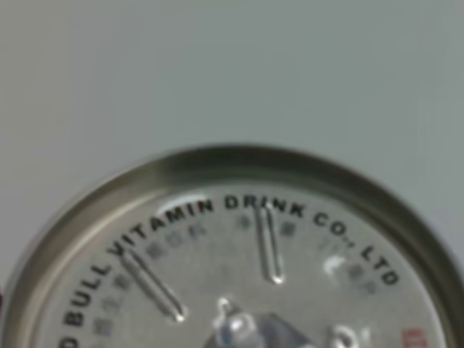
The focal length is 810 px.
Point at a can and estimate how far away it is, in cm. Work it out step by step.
Position in the image: (245, 283)
Endpoints: (14, 273), (460, 273)
Span in pixels = 460 - 14 = 446 px
Actual span: about 5.4 cm
Depth = focal length * actual span / span in pixels = 810 * 5.4 / 446 = 9.8 cm
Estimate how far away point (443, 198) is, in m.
0.23
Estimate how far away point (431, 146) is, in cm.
24.5
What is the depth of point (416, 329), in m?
0.10
